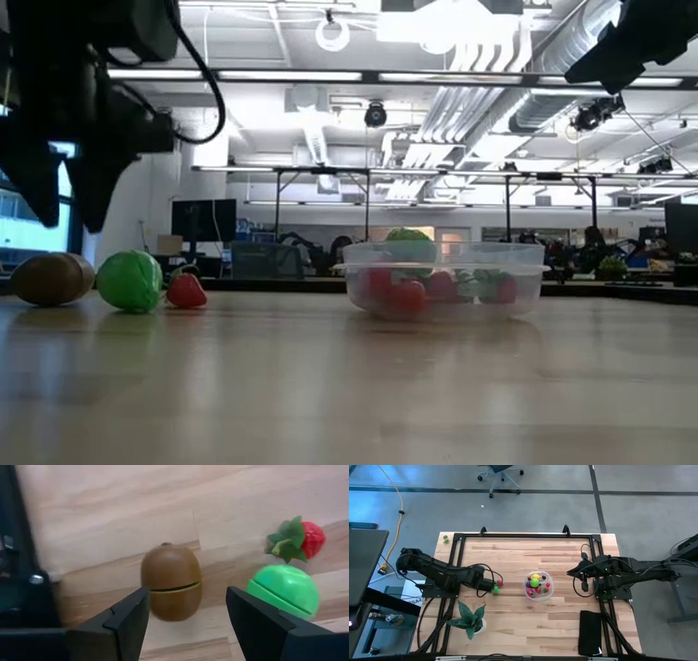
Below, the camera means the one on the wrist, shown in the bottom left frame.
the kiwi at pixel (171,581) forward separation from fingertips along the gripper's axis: 1 inch
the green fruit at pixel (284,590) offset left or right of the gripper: right: 3 inches
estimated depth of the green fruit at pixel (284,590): 5 inches
